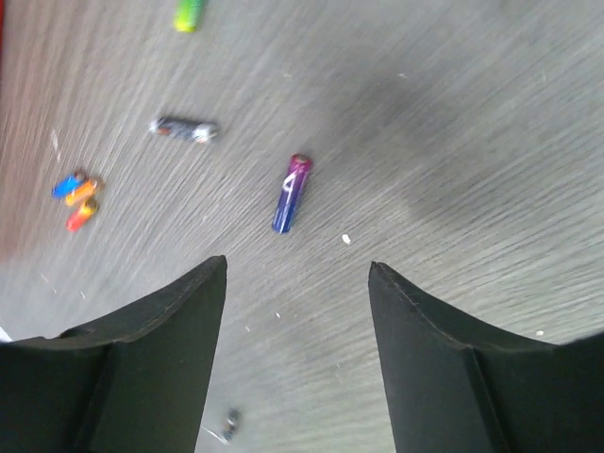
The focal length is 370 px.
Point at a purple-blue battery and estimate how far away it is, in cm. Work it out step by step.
Position in the image: (291, 193)
Edges: (279, 232), (303, 154)
Apparent span = sqrt((303 - 279)^2 + (232 - 154)^2) = 82 px
Actual span: about 4.4 cm
Depth = focal length * actual span / apparent span = 370 * 4.4 / 82 = 19.9 cm
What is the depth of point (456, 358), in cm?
6.7
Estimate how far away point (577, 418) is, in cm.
4.3
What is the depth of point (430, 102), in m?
0.14
